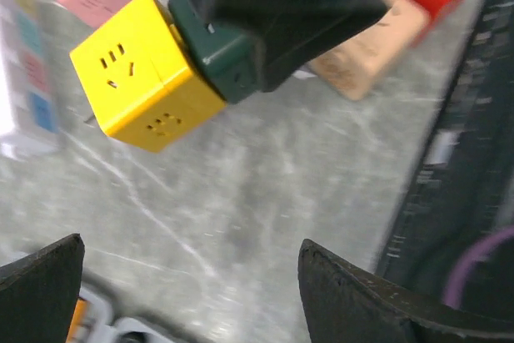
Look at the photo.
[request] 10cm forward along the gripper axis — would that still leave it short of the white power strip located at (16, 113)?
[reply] yep
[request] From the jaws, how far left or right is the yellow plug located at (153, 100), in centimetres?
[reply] left: 2.1cm
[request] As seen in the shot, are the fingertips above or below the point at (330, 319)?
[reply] above
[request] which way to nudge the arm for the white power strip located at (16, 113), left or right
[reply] left
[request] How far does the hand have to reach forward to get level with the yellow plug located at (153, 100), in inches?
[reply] 3.0in
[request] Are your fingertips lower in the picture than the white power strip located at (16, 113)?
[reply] yep
